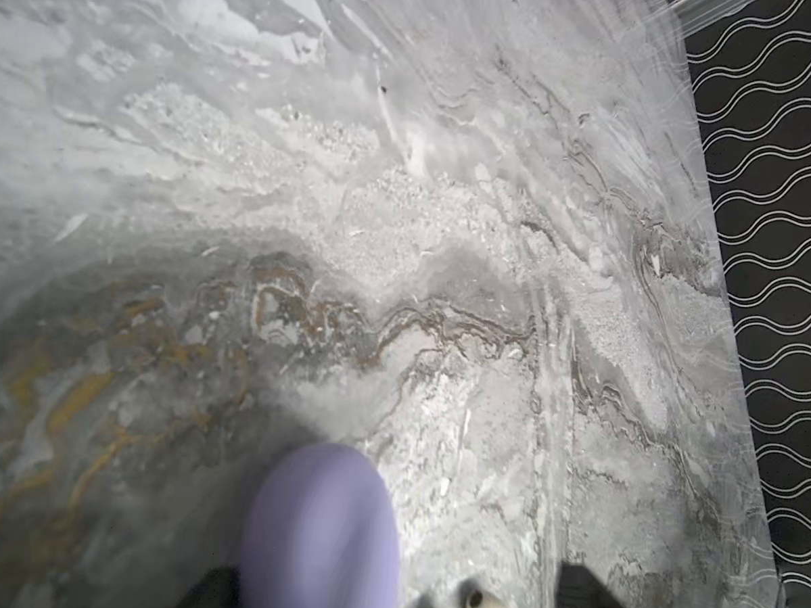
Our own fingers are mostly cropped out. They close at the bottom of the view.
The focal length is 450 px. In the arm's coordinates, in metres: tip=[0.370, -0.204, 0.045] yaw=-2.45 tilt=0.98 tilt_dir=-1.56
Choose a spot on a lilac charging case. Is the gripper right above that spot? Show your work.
Lilac charging case: pixel (321, 546)
Going straight down, the gripper lands at: (367, 587)
Gap right in the picture ≈ -0.012 m
Gap up in the picture ≈ 0.010 m
Picture right, in the arm's axes = (cos(yaw), sin(yaw)) = (cos(-2.45), sin(-2.45)) = (-0.770, -0.638)
Picture up, in the arm's axes = (-sin(yaw), cos(yaw)) = (0.638, -0.770)
Move = gap right * picture right + gap up * picture up = -0.012 * (-0.770, -0.638) + 0.010 * (0.638, -0.770) = (0.016, 0.000) m
New position = tip + move = (0.370, -0.204) + (0.016, 0.000) = (0.386, -0.204) m
Distance to move = sqrt(0.016^2 + 0.000^2) = 0.016 m
Lined up (within 0.02 m)? 0.016 < 0.02, so yes
